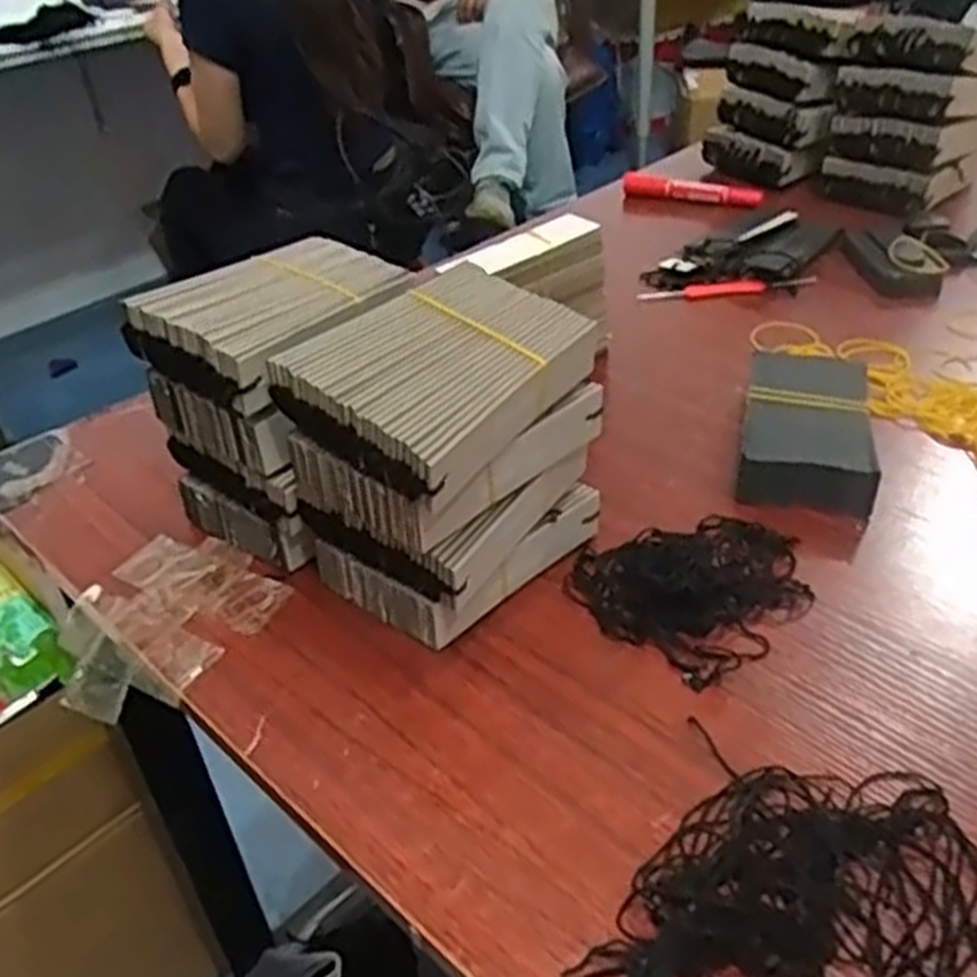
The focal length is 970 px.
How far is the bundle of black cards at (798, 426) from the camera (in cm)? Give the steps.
Opposite edges: (813, 356), (815, 510)
Real span parallel to the image plane ≈ 9.7 cm
Apparent span = √((815 − 813)² + (510 − 356)²) = 154 px
Depth = focal length × real span / apparent span = 970 × 9.7 / 154 = 61.1 cm
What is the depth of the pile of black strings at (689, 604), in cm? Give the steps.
Opposite edges: (569, 594), (814, 594)
Real span parallel to the image plane ≈ 13.2 cm
Apparent span = 814 − 569 = 245 px
Depth = focal length × real span / apparent span = 970 × 13.2 / 245 = 52.3 cm
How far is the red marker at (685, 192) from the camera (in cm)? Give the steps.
Opposite edges: (622, 183), (765, 196)
Real span parallel to the image plane ≈ 14.4 cm
Apparent span = √((765 − 622)² + (196 − 183)²) = 144 px
Depth = focal length × real span / apparent span = 970 × 14.4 / 144 = 97.0 cm
